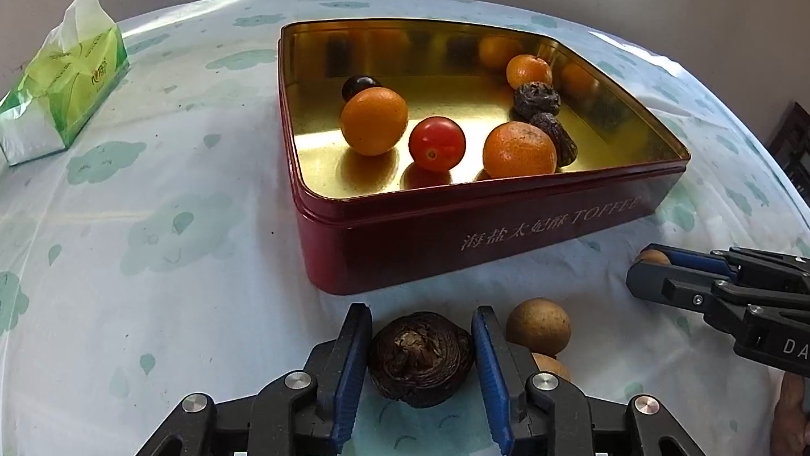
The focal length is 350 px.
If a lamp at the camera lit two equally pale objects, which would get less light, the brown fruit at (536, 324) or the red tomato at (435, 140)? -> The red tomato.
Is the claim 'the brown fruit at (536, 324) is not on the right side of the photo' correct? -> No.
